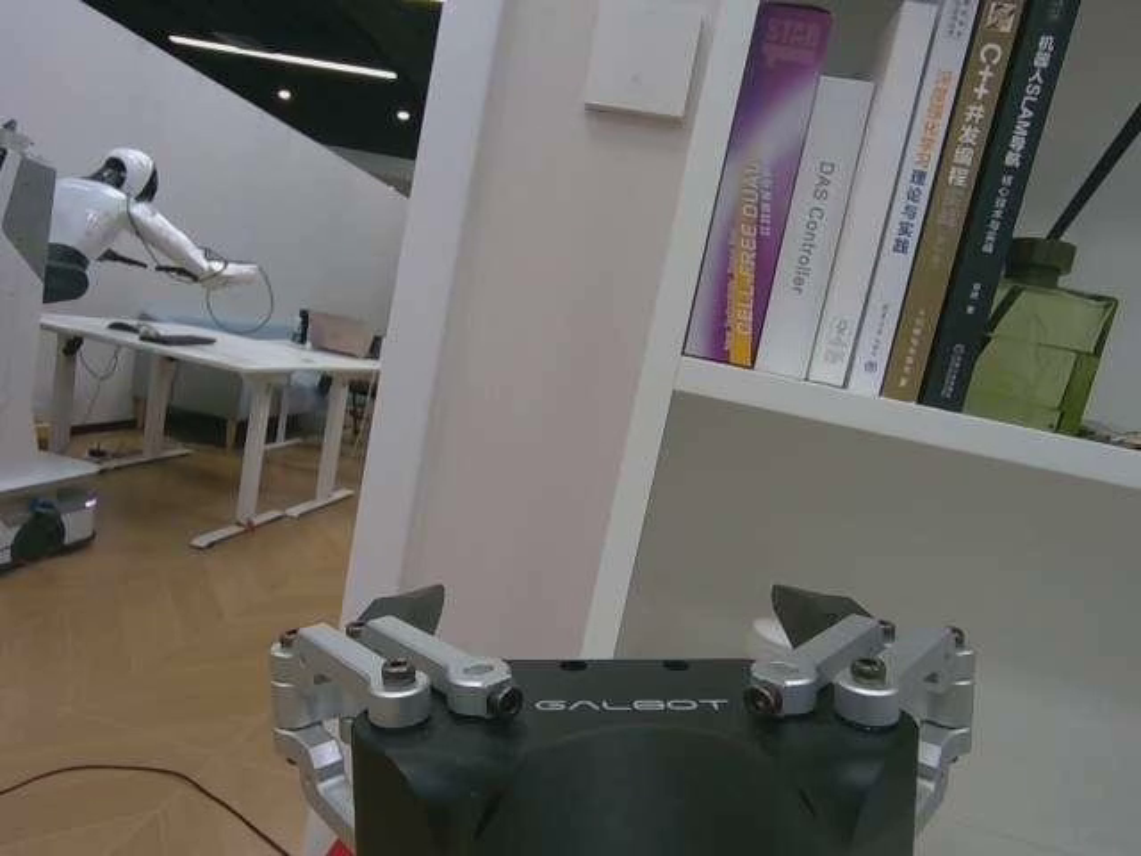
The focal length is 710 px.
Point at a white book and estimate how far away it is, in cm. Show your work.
Pixel: (806, 234)
Opposite edges: (788, 220), (841, 232)
Size in the image = √((841 − 788)² + (232 − 220)²) = 54 px
Actual size ≈ 3.0 cm
Depth = focal length × actual size ÷ size in the image = 710 × 3.0 ÷ 54 = 39.4 cm
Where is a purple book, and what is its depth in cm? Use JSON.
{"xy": [758, 179], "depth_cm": 40.1}
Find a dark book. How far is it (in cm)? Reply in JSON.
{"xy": [1004, 179], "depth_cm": 37.6}
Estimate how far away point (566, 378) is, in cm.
62.5
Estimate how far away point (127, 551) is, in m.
2.508
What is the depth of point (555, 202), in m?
0.608
